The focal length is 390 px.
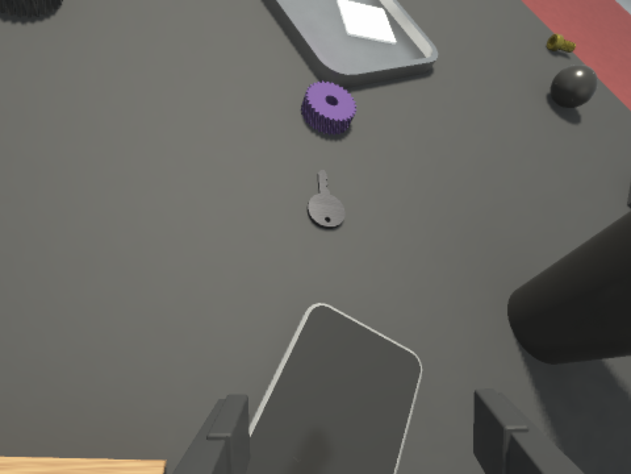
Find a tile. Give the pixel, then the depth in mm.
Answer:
[366,21], 362 mm

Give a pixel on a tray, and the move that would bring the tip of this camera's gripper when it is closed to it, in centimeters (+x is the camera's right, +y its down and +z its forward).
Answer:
[351,48], offset (1.8, -22.2, 22.2)

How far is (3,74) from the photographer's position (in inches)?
9.10

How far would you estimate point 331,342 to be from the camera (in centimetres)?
20.2

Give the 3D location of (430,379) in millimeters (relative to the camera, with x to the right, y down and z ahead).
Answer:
(66, 81, 216)

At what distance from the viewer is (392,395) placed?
0.648 ft

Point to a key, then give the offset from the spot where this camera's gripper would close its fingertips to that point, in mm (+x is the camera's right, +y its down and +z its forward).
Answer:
(325,206), offset (-7, -77, 131)

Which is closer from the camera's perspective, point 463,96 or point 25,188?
point 25,188

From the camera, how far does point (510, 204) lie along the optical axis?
30.8 cm

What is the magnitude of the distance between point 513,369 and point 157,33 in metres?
0.329

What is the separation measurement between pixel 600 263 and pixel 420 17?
33.1 cm

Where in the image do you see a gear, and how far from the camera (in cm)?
[326, 113], 27.3 cm

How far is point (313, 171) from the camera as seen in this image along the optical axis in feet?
0.866

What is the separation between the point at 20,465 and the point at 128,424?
39 mm

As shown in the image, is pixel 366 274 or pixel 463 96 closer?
pixel 366 274

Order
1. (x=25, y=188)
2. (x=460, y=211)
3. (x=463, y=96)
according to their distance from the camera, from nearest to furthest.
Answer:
(x=25, y=188) < (x=460, y=211) < (x=463, y=96)

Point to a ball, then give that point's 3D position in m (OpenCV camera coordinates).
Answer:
(573, 86), at (0.261, -0.151, 0.378)

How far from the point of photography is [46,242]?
0.194 meters

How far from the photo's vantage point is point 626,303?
0.579 ft

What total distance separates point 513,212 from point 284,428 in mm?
240

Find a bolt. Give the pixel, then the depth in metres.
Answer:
(560,44), 0.455 metres

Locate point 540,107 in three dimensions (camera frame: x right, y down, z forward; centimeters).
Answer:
(23.8, -13.6, 39.7)

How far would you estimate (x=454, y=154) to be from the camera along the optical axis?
0.317 metres
